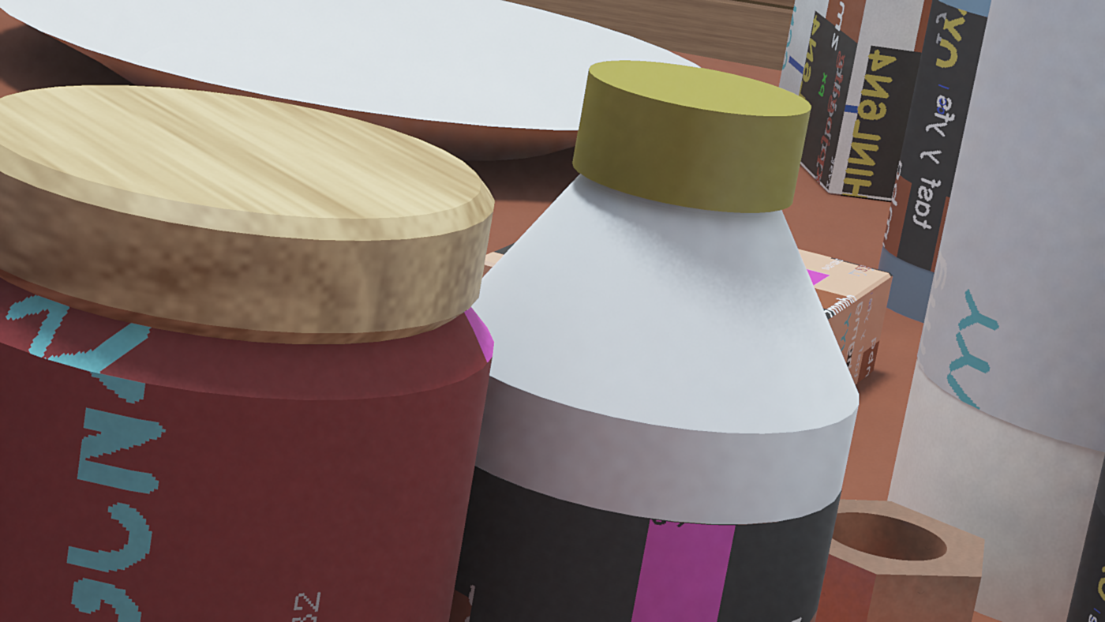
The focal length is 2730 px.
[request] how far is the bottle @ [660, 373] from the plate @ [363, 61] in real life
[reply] 64.8 cm
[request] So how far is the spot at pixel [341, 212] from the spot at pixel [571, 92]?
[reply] 66.3 cm
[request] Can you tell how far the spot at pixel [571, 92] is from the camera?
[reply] 96.9 cm
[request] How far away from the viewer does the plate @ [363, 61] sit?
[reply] 98.1 cm
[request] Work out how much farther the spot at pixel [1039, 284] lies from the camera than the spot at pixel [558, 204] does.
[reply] 16.9 cm
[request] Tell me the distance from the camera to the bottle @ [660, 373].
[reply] 34.6 cm
